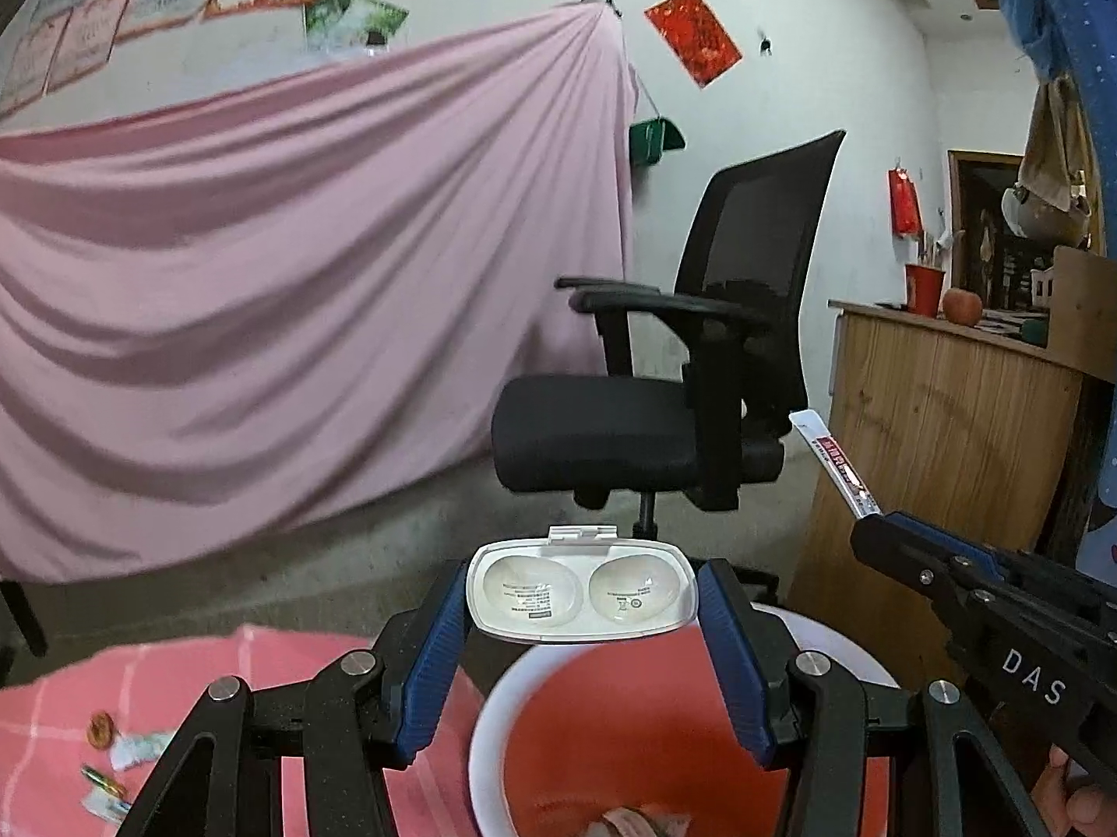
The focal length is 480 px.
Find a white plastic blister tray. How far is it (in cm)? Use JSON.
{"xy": [576, 585], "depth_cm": 11.1}
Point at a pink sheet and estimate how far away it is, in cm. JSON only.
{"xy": [230, 318], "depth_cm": 69.6}
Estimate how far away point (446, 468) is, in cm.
104.6
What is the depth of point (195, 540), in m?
0.74
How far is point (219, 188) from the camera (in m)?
0.61
